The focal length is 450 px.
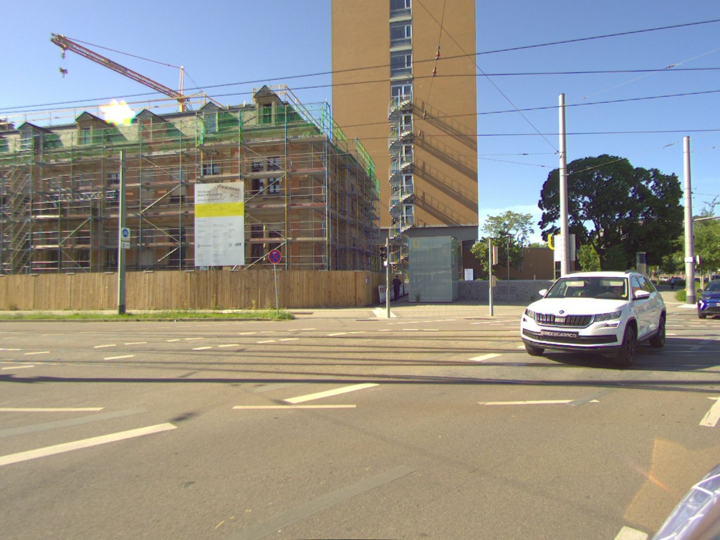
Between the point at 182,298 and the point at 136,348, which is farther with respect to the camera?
the point at 182,298

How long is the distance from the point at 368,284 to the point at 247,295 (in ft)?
23.6

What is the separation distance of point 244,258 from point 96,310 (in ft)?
25.0

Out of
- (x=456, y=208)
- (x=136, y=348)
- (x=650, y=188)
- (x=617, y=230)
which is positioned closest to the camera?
(x=136, y=348)

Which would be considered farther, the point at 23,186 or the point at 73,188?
the point at 23,186

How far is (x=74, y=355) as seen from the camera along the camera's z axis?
31.0 feet

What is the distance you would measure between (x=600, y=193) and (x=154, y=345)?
75.4 metres

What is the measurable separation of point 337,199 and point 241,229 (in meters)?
11.1

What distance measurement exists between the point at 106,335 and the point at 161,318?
245 inches

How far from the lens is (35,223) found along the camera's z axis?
3311 cm

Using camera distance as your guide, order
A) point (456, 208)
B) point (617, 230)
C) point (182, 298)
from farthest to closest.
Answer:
1. point (617, 230)
2. point (456, 208)
3. point (182, 298)

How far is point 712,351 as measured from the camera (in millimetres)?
9102

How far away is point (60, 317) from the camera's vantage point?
64.8 feet

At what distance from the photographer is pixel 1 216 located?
33747mm

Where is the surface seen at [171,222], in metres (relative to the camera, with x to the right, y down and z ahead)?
(-13.13, -3.22, 30.75)

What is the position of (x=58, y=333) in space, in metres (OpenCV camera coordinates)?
(-9.28, 1.88, 13.54)

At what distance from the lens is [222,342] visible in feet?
36.2

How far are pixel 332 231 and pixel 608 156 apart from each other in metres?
54.8

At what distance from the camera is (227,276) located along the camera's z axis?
23.9 m

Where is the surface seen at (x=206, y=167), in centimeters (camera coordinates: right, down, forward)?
(-1038, -669, 2985)

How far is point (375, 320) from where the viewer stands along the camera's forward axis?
17.9 meters

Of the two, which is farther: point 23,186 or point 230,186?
point 23,186

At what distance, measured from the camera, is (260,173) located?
2761 cm
